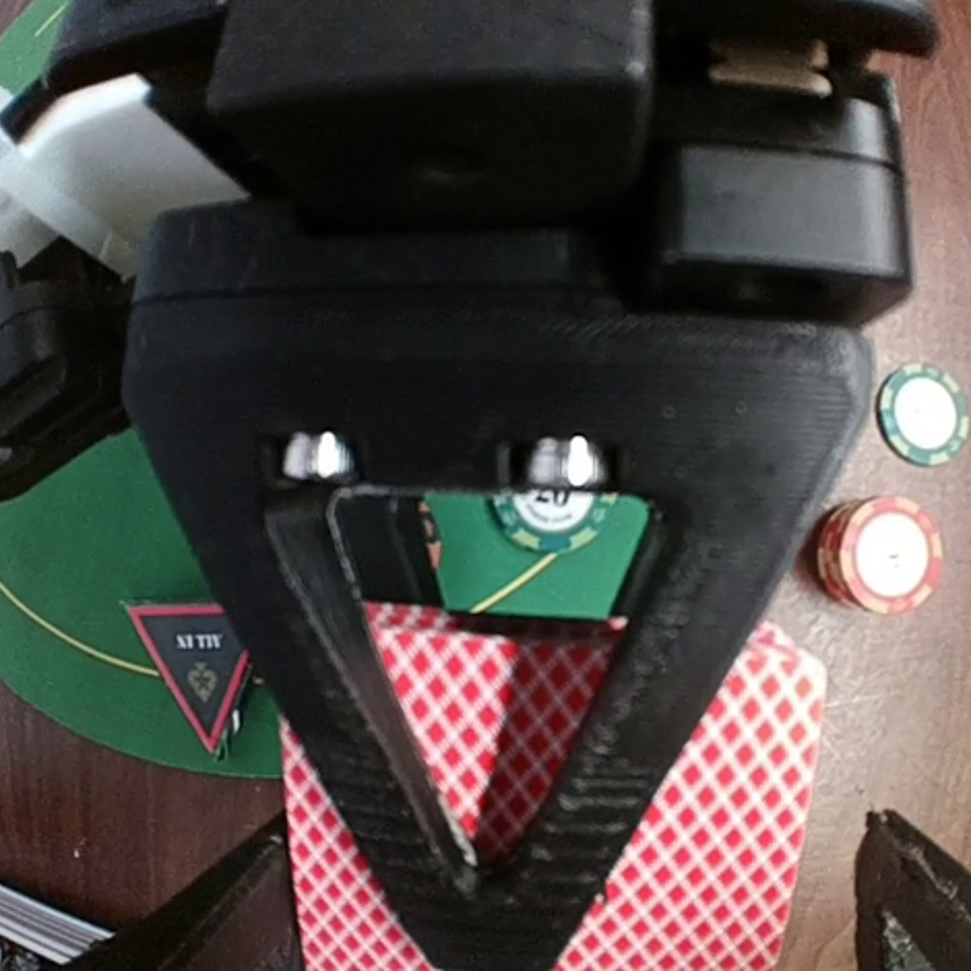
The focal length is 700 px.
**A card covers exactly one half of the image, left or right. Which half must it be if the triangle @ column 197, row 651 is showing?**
Right.

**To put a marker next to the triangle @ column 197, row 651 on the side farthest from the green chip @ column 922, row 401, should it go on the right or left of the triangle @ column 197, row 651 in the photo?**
Left.

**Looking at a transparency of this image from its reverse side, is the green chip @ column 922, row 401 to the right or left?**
Left.

